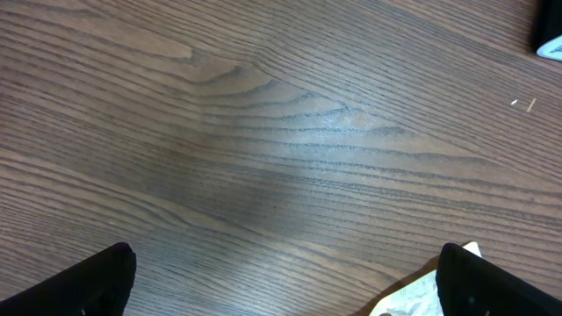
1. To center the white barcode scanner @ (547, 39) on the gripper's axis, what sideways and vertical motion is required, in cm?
Right 21.8 cm, then up 5.8 cm
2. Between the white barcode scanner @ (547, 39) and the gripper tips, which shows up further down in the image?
The gripper tips
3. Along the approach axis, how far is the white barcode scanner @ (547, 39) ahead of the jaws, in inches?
7.2 in
